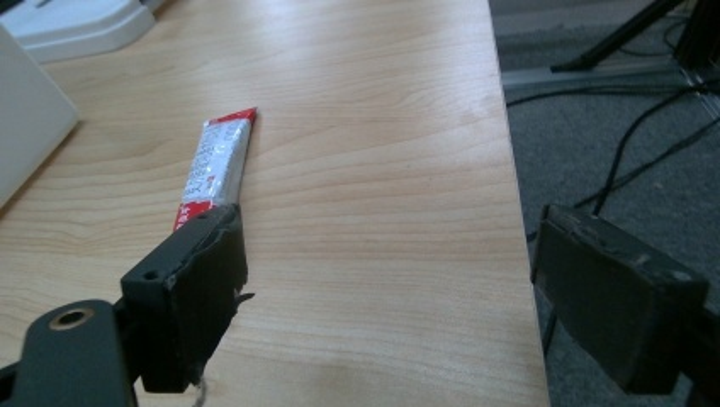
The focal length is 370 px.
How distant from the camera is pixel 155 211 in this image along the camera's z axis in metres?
0.190

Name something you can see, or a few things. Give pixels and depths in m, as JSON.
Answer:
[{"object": "tube", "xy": [216, 168], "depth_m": 0.174}]

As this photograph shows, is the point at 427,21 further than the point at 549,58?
No

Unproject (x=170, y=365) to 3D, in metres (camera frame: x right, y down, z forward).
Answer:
(-0.035, 0.030, 0.069)

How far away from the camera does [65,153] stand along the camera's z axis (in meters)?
0.250

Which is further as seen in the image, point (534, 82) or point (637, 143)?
point (534, 82)

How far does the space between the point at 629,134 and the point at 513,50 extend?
0.576m

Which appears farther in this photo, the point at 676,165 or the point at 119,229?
the point at 676,165

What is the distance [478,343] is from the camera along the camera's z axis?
0.114 meters

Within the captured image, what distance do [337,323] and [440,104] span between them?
0.414 ft

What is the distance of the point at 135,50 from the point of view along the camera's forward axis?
35.1cm

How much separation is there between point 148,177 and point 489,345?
0.198 meters

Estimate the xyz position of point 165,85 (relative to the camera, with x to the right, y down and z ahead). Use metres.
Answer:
(-0.150, -0.093, 0.285)

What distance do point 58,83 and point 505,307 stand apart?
41.6cm

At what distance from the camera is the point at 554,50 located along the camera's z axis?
134.8cm

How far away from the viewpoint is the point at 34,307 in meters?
0.166

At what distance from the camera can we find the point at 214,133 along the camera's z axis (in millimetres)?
203

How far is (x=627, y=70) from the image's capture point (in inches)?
47.05
